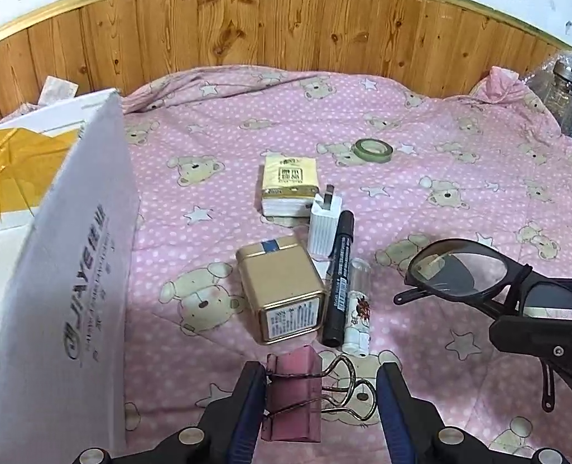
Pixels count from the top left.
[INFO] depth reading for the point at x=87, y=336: 16 cm
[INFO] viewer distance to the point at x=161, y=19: 42 cm
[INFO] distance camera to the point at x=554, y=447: 15 cm
